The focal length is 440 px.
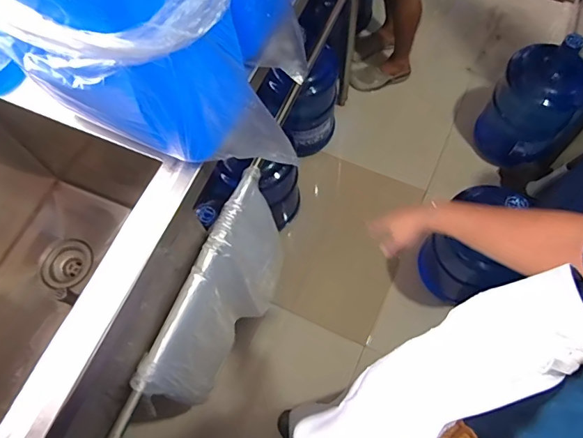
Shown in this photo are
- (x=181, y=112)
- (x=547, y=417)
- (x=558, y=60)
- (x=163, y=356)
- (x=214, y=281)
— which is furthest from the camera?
(x=558, y=60)

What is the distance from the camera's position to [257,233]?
1.057 meters

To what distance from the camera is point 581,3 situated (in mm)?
1806

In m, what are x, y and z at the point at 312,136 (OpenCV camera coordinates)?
(0.073, -0.285, 1.516)

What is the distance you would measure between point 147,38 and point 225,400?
120.3cm

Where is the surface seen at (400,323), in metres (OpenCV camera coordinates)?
(0.350, 0.336, 1.411)

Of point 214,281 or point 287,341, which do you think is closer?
point 214,281

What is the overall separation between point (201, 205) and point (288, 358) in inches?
22.88

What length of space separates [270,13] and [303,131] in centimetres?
83.8

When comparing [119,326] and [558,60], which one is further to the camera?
[558,60]

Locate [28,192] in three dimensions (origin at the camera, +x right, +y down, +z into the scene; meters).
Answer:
(-0.619, -0.061, 1.037)

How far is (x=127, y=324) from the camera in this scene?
773 millimetres

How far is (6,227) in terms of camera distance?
102.8 centimetres

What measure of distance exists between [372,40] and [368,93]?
0.222 m

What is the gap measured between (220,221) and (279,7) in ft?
1.460

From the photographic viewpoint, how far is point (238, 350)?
1345 millimetres

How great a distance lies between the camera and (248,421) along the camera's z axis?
1.395 metres

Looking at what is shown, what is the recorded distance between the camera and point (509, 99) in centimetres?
129.5

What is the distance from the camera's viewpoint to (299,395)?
52.93 inches

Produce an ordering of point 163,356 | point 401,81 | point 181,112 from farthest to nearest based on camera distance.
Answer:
point 401,81 > point 163,356 > point 181,112

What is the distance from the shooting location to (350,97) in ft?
5.533

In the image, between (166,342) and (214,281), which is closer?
(166,342)

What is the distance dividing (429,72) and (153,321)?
55.84 inches
